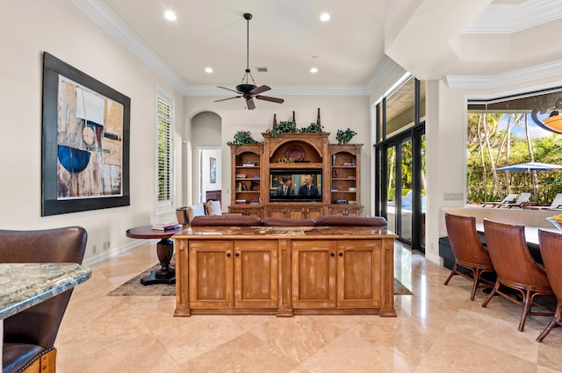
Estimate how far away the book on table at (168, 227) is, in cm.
364.3
